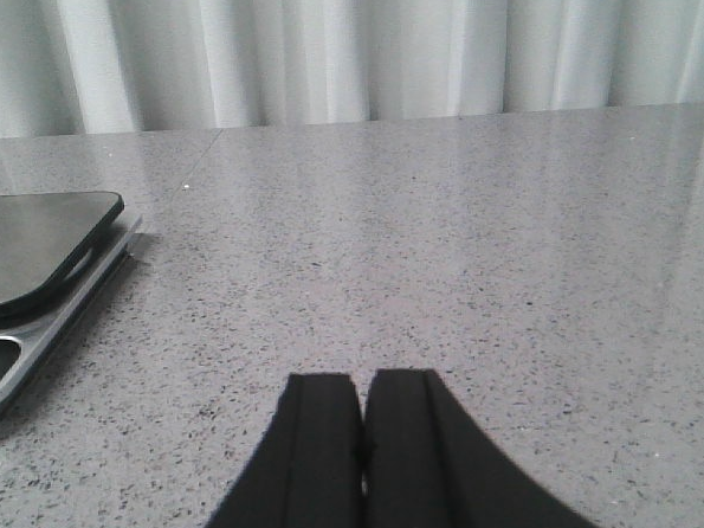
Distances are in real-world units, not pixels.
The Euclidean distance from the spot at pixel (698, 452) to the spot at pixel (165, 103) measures 0.650 meters.
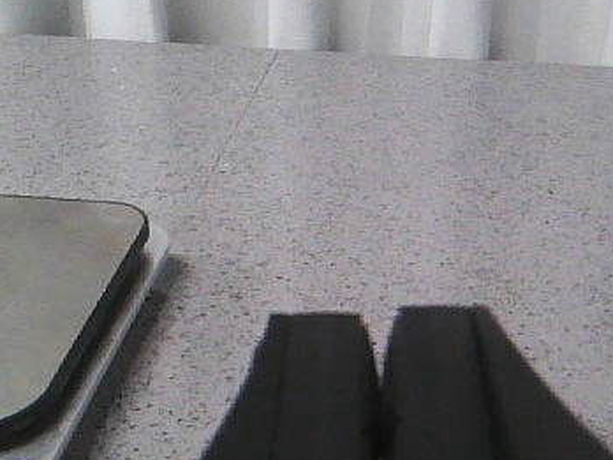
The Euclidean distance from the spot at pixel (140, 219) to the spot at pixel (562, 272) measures 0.205 meters.
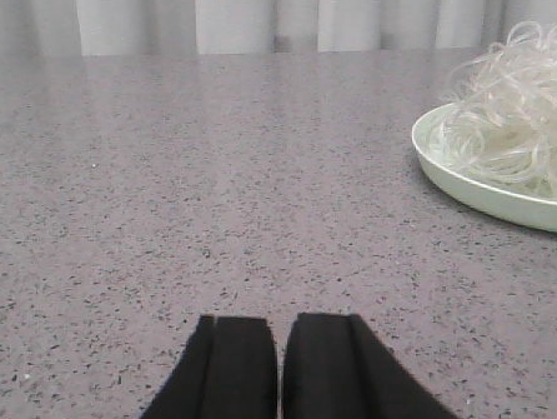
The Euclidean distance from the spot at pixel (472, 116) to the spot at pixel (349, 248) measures 0.119 meters.
